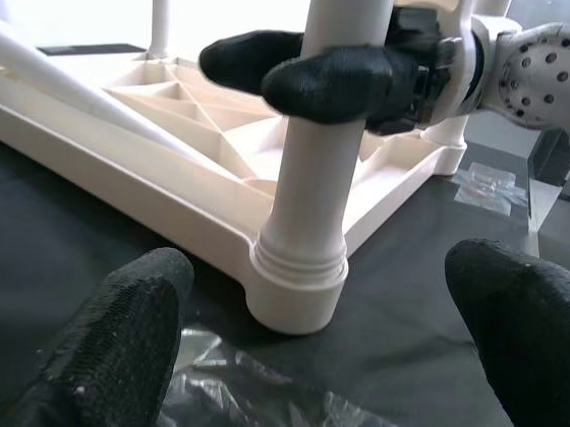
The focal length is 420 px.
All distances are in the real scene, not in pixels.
Operator: How far would I have to move to get from the spot at (265, 322) to the spot at (224, 317) in a straight line?
Robot: approx. 2.5 cm
Operator: Could you figure out which of the spot at (529, 195) and the spot at (402, 391) is farther away?
Robot: the spot at (529, 195)
Operator: Which is farther out, the spot at (147, 389) or the spot at (186, 384)?
Robot: the spot at (186, 384)
Operator: Along the viewing direction, how far away is the spot at (265, 322)?
Robot: approx. 24.2 cm
